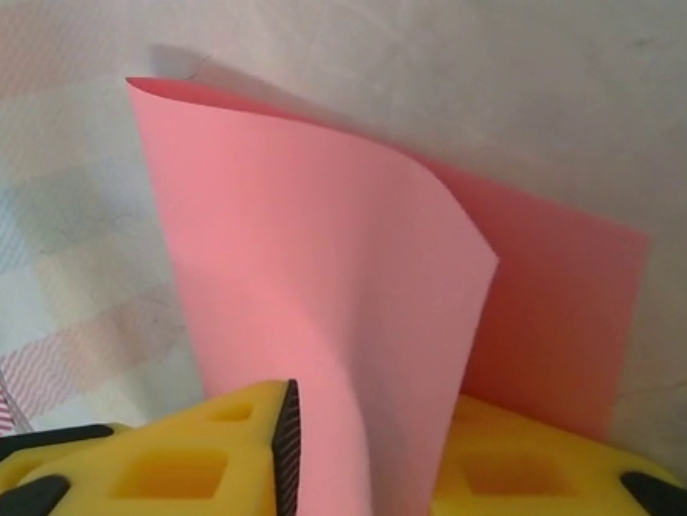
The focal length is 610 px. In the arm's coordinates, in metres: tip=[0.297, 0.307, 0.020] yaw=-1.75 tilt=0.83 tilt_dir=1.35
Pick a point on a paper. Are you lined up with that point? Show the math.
Paper: pixel (332, 263)
Where the gripper would land if lowered straight down: (363, 394)
Gap right in the picture ≈ -0.010 m
Gap up in the picture ≈ 0.020 m
Picture right, in the arm's axes = (cos(yaw), sin(yaw)) = (cos(-1.75), sin(-1.75)) = (-0.178, -0.984)
Picture up, in the arm's axes = (-sin(yaw), cos(yaw)) = (0.984, -0.178)
Move = gap right × picture right + gap up × picture up = -0.010 × (-0.178, -0.984) + 0.020 × (0.984, -0.178) = (0.021, 0.006) m
Goal = tip + move = (0.297, 0.307) + (0.021, 0.006) = (0.318, 0.313) m
Length of the move = √(0.021² + 0.006²) = 0.022 m
Lined up (within 0.02 m)? 0.022 ≥ 0.02, so no
